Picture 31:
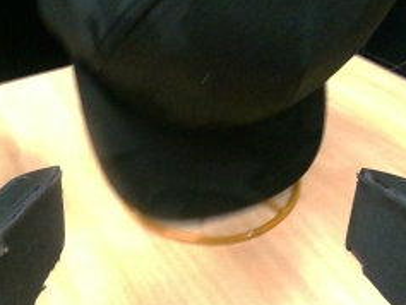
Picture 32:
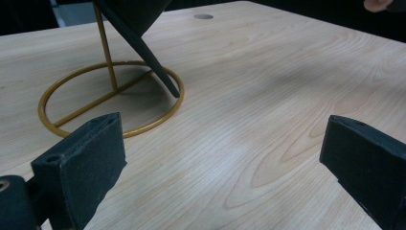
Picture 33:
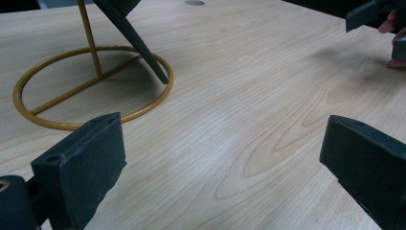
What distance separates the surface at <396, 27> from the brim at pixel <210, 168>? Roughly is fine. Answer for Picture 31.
~1423 mm.
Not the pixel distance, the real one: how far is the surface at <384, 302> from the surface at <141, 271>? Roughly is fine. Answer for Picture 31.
~156 mm.
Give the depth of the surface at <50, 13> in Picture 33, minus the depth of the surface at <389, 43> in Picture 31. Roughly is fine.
-1074 mm.
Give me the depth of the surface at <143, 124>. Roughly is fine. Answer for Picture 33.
~185 mm.
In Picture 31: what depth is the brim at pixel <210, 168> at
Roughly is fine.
~272 mm.
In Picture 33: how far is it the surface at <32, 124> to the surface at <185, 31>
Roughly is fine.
~266 mm.
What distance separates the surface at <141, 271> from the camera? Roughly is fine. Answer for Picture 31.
~244 mm.
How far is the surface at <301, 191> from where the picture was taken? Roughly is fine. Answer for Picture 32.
~159 mm.
